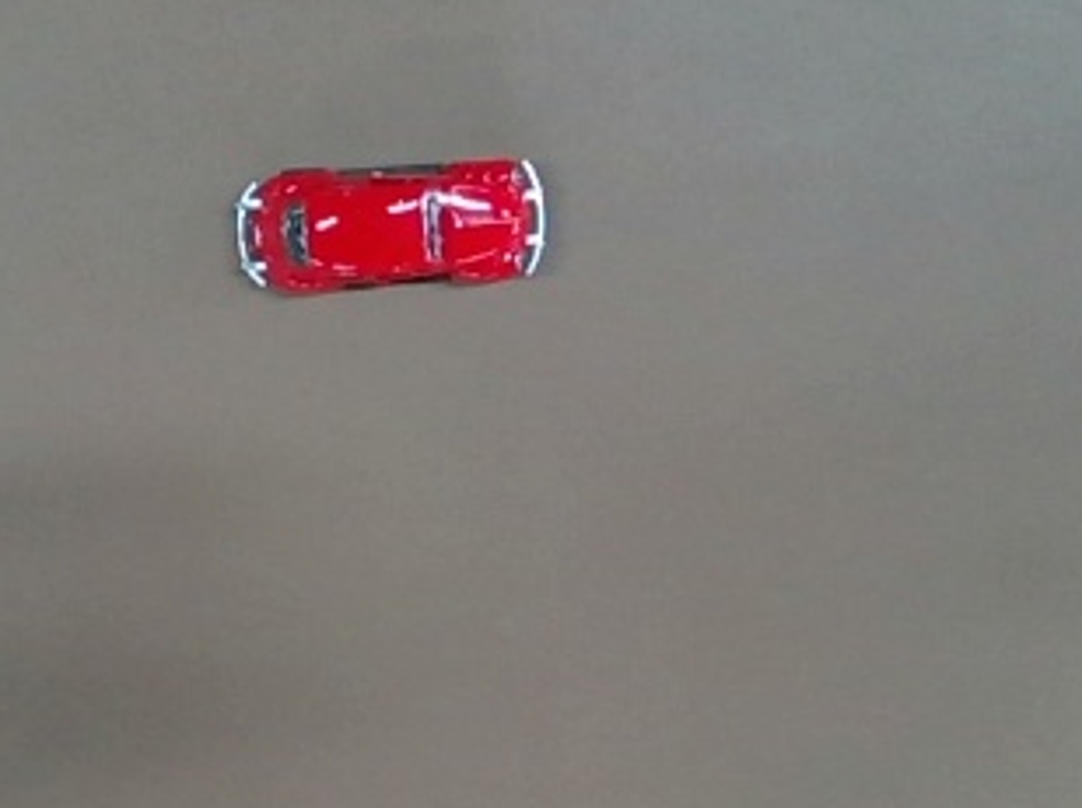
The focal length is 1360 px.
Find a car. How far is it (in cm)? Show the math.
Pixel: (460, 222)
Endpoints: (236, 235), (543, 217)
Span in pixels = sqrt((543 - 236)**2 + (235 - 217)**2) = 308 px
Real span ~ 12.0 cm
Distance from the camera = focal length * real span / span in pixels = 1360 * 12.0 / 308 = 53.0 cm
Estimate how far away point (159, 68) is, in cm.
52.4
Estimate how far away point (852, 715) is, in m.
0.576
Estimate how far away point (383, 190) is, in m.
0.518
